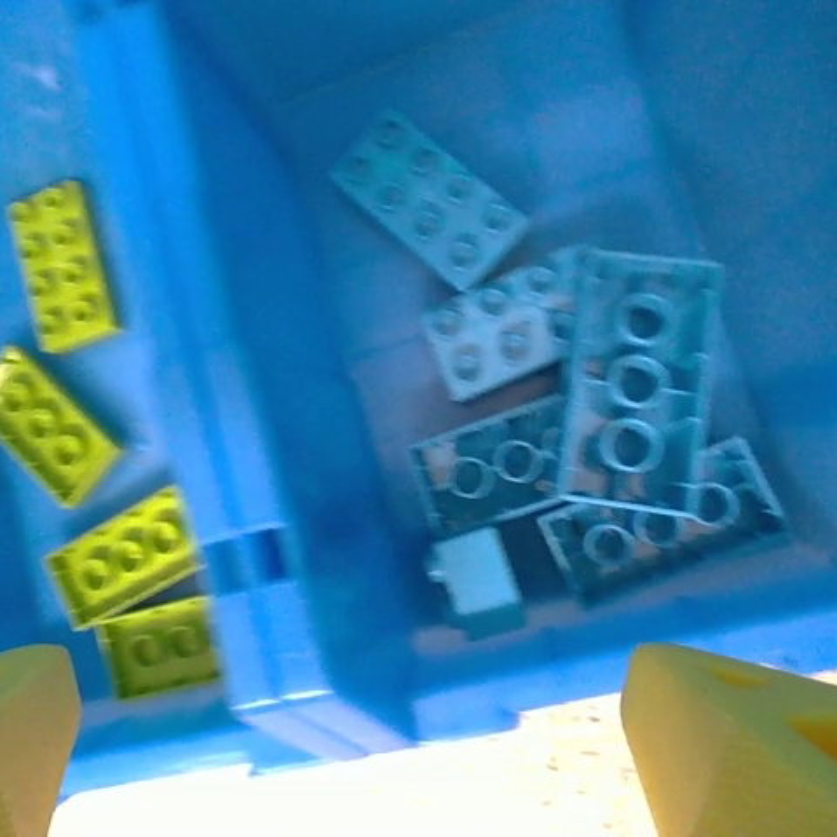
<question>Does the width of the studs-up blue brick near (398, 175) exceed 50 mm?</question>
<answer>no</answer>
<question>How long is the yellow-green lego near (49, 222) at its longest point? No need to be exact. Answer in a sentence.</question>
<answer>At its longest, the yellow-green lego near (49, 222) measures roughly 66 mm.</answer>
